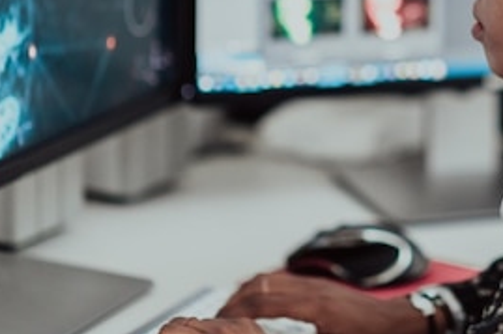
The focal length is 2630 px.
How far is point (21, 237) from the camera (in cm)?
231.3
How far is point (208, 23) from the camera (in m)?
2.404
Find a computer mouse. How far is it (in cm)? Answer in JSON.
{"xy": [359, 256], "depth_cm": 225.1}
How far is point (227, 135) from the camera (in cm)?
269.2
